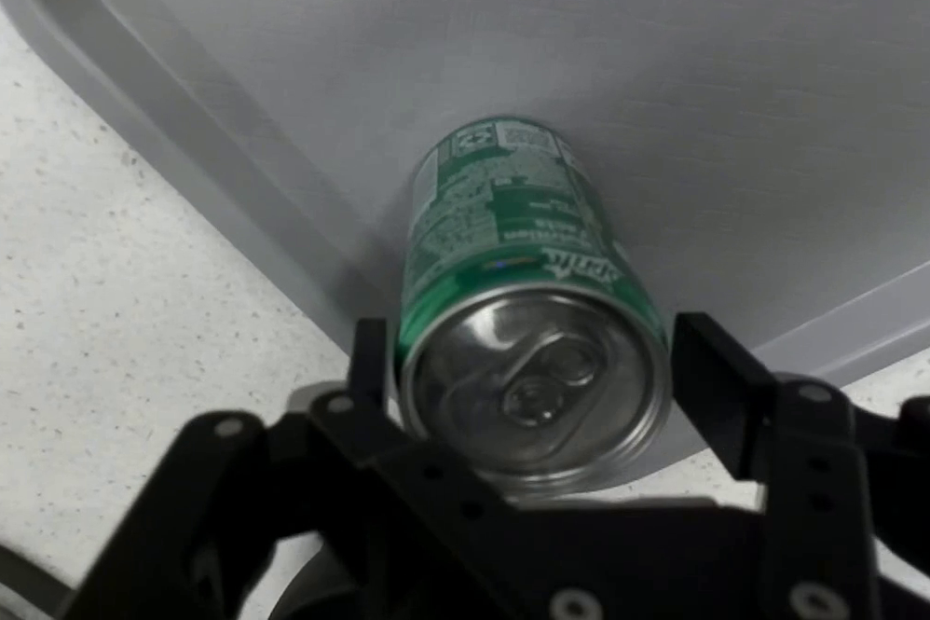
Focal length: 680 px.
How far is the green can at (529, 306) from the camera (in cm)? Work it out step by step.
Physical size: about 5.2 cm
Edges: (401, 306), (655, 306)
Apparent size = 655 - 401 = 254 px
Distance from the camera = focal length * physical size / apparent size = 680 * 5.2 / 254 = 13.9 cm
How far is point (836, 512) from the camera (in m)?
0.081
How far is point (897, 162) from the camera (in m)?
0.215
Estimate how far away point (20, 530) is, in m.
0.333
